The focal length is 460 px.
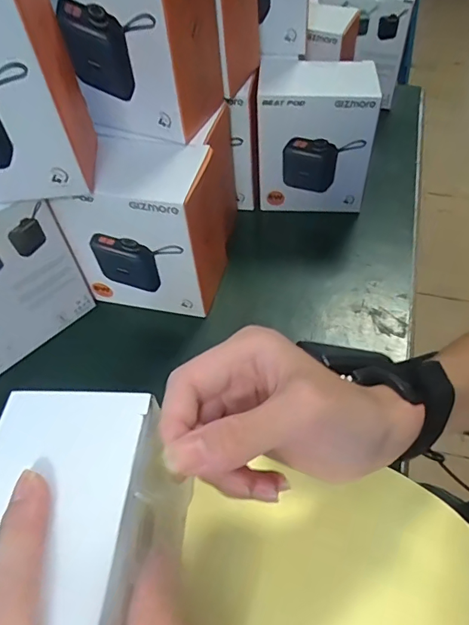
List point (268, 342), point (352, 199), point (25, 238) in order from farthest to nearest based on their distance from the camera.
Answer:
1. point (352, 199)
2. point (25, 238)
3. point (268, 342)

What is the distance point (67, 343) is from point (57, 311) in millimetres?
40

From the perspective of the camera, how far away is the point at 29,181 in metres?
0.284

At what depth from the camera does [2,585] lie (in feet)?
0.500

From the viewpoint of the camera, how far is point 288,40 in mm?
395

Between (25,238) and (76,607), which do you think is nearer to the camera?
(76,607)

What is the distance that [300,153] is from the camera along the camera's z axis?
0.398 meters

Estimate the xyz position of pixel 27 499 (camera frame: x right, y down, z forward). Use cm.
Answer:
(-7.5, 6.9, 17.3)

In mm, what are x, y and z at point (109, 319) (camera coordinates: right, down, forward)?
(-101, 7, 392)

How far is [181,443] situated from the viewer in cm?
17.7

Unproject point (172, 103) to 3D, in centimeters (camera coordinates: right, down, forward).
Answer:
(-3.8, -13.2, 30.4)

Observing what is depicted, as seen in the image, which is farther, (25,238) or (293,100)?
(293,100)

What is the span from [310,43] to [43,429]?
425 mm

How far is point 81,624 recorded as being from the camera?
152 millimetres

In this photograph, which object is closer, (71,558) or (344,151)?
(71,558)

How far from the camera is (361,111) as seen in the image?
0.363 meters

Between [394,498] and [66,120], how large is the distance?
288 millimetres

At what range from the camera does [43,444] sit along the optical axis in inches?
7.65

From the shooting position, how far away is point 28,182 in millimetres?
284

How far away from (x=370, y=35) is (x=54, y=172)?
0.401 m

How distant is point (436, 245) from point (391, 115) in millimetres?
1232

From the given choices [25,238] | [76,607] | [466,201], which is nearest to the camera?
[76,607]

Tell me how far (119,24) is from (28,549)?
10.82 inches
